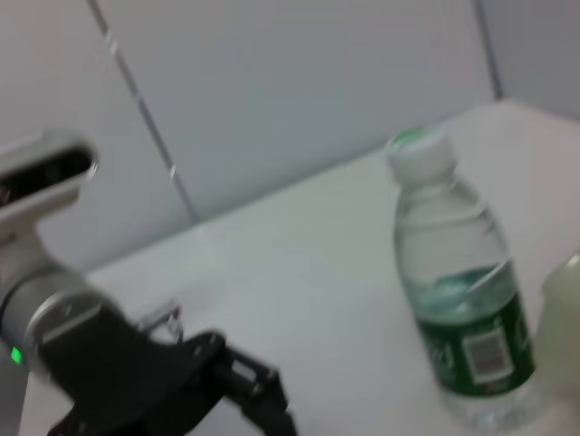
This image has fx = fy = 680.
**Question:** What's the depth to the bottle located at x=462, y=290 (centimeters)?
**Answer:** Roughly 34.9 cm.

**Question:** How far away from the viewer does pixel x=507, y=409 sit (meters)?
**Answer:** Close to 0.380 m.

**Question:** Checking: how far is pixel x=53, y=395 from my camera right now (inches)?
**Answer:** It's roughly 23.0 in from the lens.

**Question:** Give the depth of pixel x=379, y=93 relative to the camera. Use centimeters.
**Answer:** Depth: 81.4 cm.

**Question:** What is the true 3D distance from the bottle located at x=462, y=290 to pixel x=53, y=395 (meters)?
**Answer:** Around 0.392 m, point to point.

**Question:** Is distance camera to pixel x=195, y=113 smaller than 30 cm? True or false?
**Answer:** false

